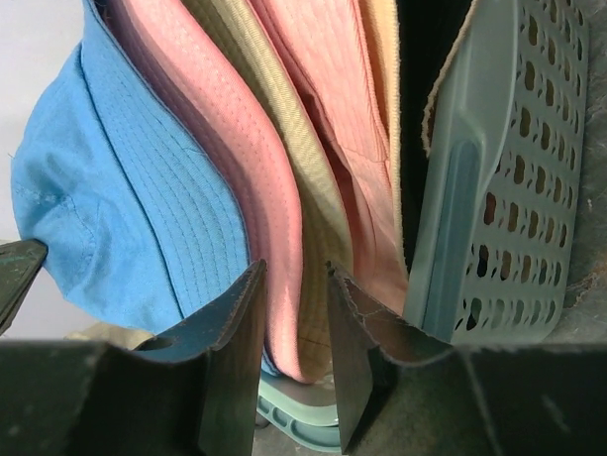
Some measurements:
(1) From the camera's point of view, is pixel (112, 187) or pixel (248, 243) farther away?
Solution: Of pixel (248, 243) and pixel (112, 187), the one with the larger depth is pixel (112, 187).
(2) What's the distance between pixel (506, 51) and pixel (162, 119)?
Solution: Pixel (162, 119) lies at a distance from pixel (506, 51) of about 131 mm.
(3) Between pixel (357, 94) and pixel (248, 243), what's the distance?
Solution: The estimated distance from pixel (248, 243) to pixel (357, 94) is 74 mm.
(4) Estimate how far from the lens pixel (59, 248) is.
Solution: Measured from the camera, pixel (59, 248) is 244 mm away.
(5) Give an estimate of the distance between pixel (112, 187) and pixel (59, 248).
Solution: The segment joining pixel (112, 187) and pixel (59, 248) has a length of 90 mm.
(6) Which has the larger distance to the camera, pixel (162, 119) or pixel (357, 94)?
Solution: Of pixel (162, 119) and pixel (357, 94), the one farther from the camera is pixel (162, 119).
(7) how far away is pixel (71, 161) from the camera in this shot
Solution: The estimated depth of pixel (71, 161) from the camera is 202 mm.
